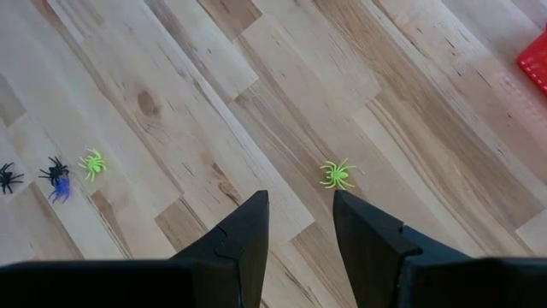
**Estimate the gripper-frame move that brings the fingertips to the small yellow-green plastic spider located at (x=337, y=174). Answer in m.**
0.046 m right / 0.055 m down / 0.146 m forward

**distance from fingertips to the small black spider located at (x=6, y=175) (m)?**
Roughly 0.376 m

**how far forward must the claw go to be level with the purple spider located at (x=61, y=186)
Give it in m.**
Roughly 0.174 m

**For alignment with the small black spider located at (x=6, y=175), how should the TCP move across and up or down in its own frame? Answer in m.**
0.317 m left / 0.076 m down

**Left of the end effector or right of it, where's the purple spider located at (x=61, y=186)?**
Left

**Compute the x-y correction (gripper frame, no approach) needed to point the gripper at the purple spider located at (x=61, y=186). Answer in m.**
0.248 m left / 0.084 m down

